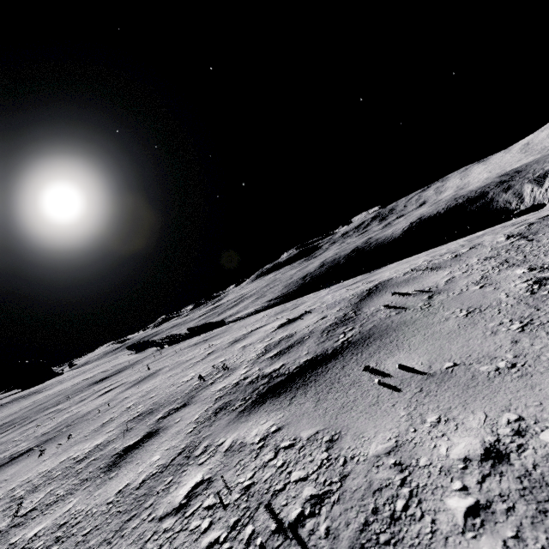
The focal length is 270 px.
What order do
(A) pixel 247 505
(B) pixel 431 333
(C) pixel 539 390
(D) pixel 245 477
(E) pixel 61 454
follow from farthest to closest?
(E) pixel 61 454, (B) pixel 431 333, (D) pixel 245 477, (A) pixel 247 505, (C) pixel 539 390

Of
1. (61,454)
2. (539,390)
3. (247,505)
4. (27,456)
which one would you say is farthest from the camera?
(27,456)

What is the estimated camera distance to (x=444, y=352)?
4.42 ft

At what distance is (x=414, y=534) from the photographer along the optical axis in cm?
66

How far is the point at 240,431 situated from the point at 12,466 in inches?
138

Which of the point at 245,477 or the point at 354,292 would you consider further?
the point at 354,292

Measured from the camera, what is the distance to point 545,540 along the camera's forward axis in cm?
55

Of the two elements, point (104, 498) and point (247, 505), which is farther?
point (104, 498)

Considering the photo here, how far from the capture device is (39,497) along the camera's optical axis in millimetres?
1936

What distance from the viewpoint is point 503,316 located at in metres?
1.42

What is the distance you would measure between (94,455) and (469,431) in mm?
2670

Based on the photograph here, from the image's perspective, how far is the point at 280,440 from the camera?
1273mm

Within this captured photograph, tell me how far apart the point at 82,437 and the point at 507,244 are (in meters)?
4.73

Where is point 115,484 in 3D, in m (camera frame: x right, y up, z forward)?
(-0.93, -1.23, 1.60)

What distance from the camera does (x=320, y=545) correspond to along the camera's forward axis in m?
0.74

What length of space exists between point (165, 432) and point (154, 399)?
4.14ft

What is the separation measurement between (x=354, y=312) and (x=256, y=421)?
1.60 metres

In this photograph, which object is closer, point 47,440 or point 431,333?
point 431,333

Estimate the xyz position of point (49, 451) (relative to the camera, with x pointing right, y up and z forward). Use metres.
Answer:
(-2.47, -1.94, 3.01)

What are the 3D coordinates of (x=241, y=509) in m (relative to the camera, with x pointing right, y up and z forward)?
(-0.12, -0.84, 0.99)

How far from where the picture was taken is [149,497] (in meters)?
1.32

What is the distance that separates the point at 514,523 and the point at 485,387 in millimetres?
505

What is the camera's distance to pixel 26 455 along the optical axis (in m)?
3.31
